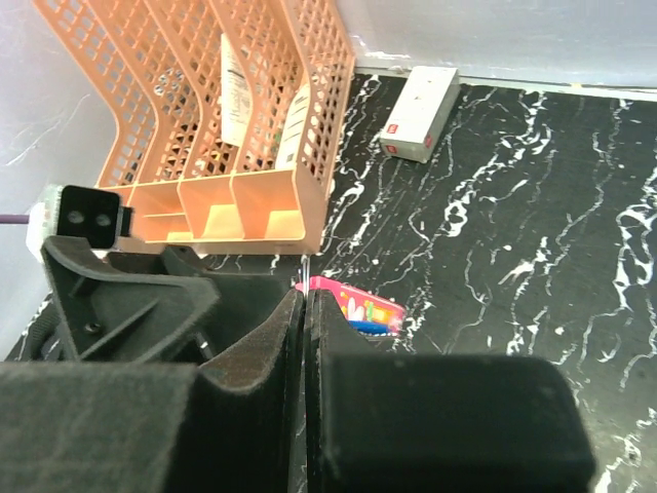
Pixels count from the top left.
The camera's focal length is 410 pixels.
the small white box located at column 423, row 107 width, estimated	6.1 cm
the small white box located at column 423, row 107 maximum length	11.8 cm
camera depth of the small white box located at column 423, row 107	46.7 cm
